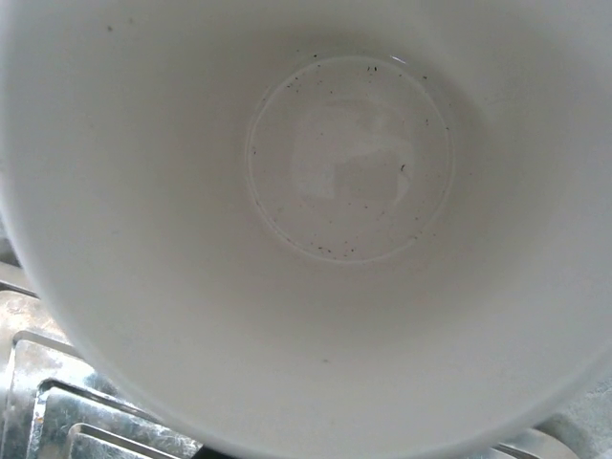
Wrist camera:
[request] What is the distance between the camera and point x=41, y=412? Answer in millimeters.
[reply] 215mm.
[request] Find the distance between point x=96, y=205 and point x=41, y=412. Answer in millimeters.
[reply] 225mm.
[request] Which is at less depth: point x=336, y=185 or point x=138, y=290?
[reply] Point x=138, y=290.
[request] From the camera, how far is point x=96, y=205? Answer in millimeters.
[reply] 61mm.
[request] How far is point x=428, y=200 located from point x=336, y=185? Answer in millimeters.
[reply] 31mm.
